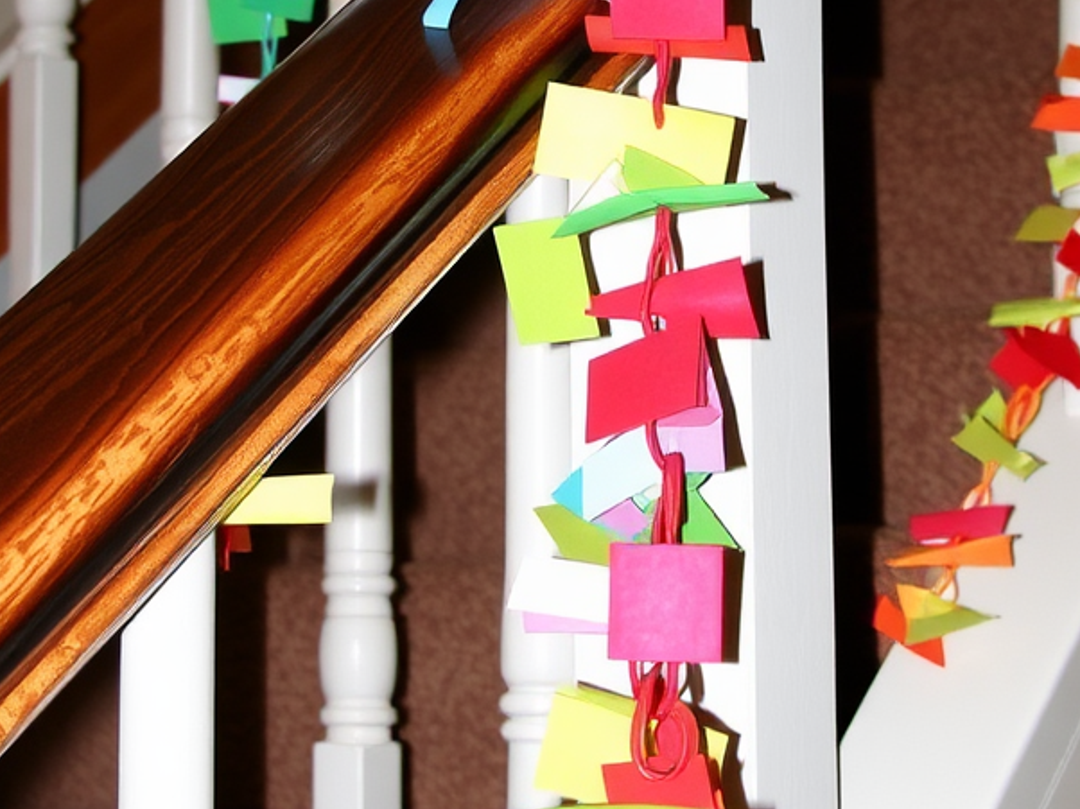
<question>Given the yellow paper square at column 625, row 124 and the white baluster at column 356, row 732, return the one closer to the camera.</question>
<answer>The yellow paper square.</answer>
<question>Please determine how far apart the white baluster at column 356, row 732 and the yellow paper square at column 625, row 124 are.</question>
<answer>57.8 cm.</answer>
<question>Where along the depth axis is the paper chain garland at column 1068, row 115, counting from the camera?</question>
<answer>149.1 cm.</answer>
